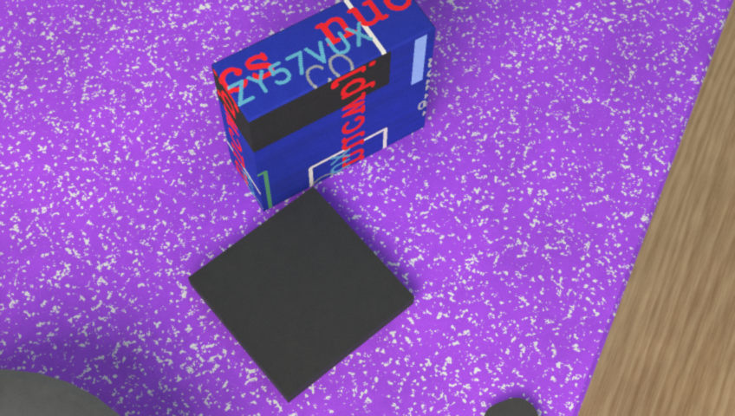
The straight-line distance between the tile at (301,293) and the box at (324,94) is 3 in.
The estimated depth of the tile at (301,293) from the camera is 17 in.
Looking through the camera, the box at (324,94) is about 16 in away.
